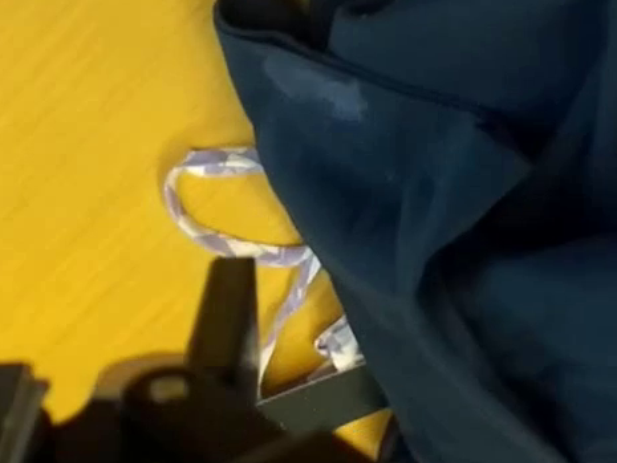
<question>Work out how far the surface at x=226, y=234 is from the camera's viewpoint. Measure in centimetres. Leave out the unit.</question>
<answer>35.7</answer>
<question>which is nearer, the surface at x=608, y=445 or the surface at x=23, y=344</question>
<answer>surface at x=608, y=445</answer>
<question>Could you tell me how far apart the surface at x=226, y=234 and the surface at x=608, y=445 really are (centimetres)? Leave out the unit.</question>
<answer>15.2</answer>
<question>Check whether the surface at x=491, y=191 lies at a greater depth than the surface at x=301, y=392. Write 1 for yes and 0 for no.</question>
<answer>0</answer>
